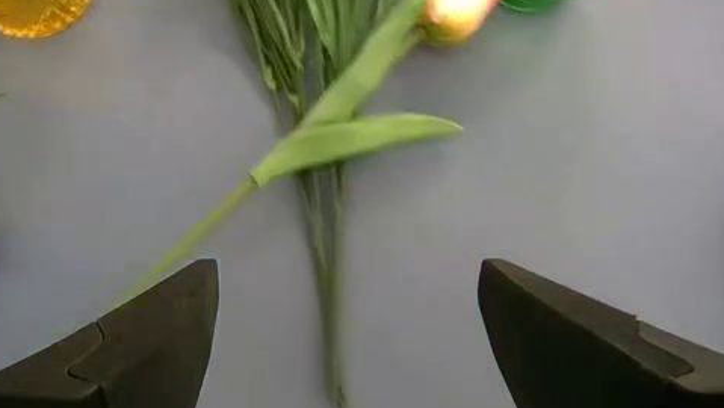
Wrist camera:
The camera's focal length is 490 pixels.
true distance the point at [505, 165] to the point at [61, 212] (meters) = 0.22
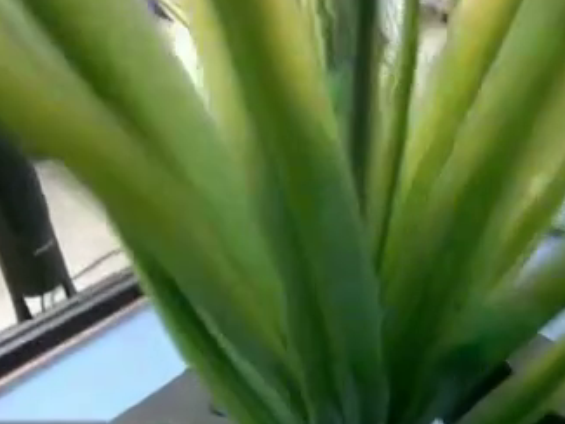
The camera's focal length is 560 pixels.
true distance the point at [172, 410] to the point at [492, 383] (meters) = 0.04
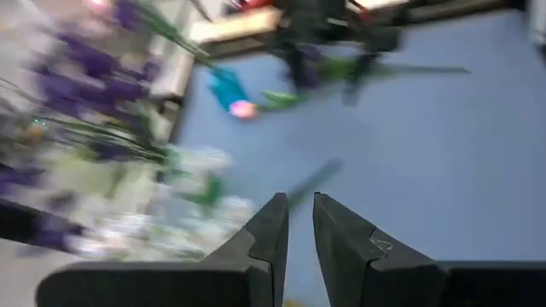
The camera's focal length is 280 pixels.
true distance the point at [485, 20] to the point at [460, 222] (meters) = 0.43
